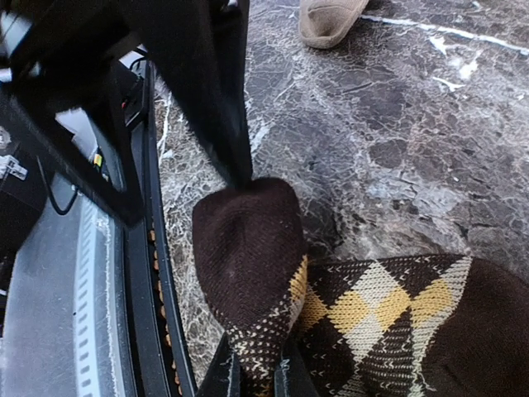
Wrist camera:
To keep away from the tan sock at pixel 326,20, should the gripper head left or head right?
left

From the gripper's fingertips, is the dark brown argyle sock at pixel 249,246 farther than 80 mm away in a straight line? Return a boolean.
False

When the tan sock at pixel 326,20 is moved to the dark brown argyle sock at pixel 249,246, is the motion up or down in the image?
down

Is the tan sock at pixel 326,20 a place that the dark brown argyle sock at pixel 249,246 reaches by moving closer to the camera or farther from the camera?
farther

